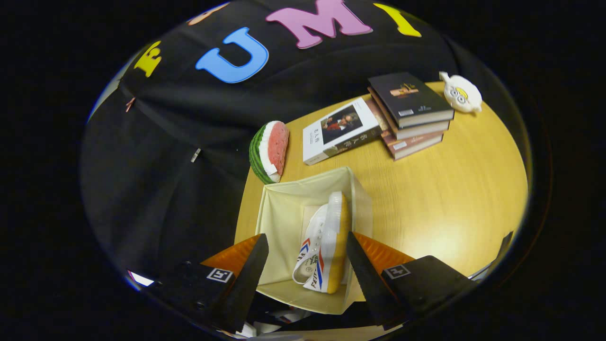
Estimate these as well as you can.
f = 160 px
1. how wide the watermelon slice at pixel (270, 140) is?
Around 13.9 centimeters, I'd say.
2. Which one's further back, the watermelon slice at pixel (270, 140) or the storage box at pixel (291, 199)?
The watermelon slice is further away.
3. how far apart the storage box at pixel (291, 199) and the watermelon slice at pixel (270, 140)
I get 28.0 centimeters.
